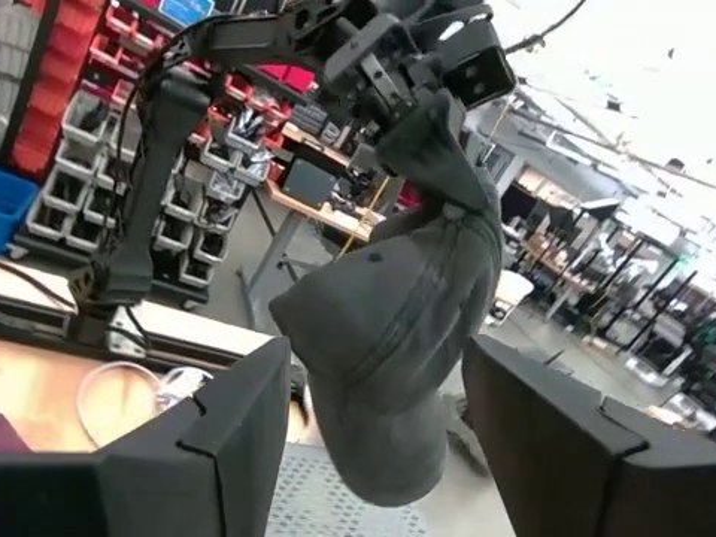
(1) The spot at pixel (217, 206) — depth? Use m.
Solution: 2.327m from the camera.
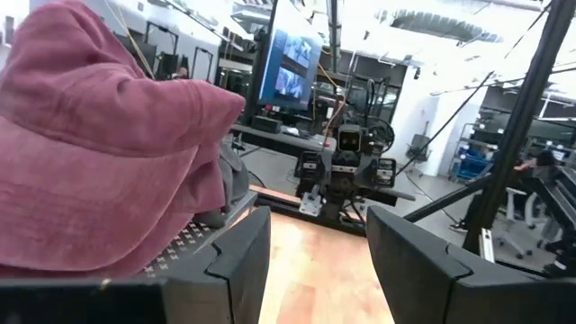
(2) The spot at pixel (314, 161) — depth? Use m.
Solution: 0.590m from the camera.
